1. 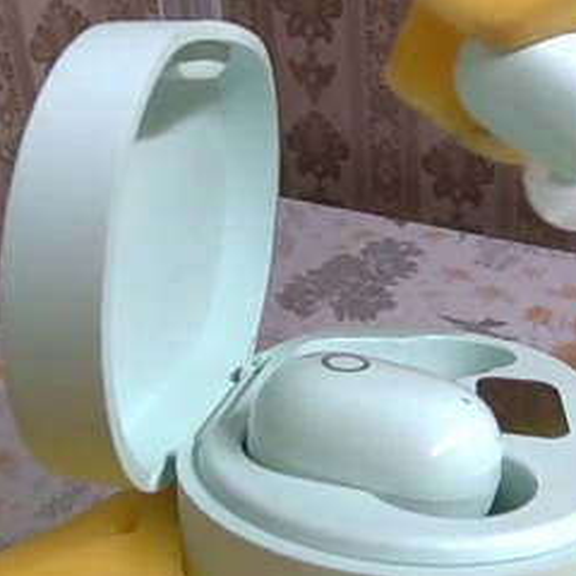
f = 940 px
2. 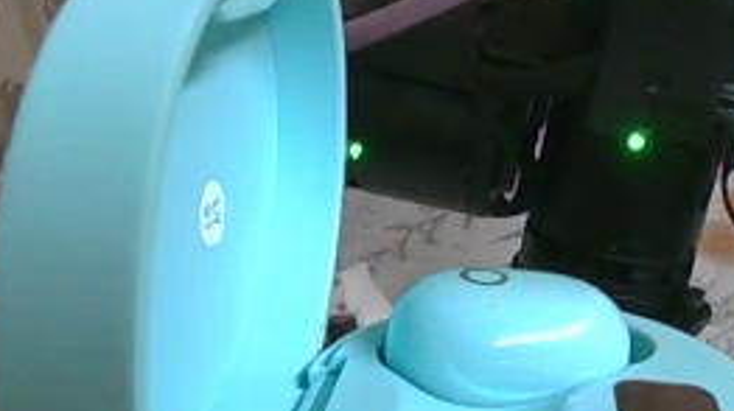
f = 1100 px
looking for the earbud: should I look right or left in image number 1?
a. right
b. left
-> a
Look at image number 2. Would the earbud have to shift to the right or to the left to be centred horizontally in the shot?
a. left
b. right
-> a
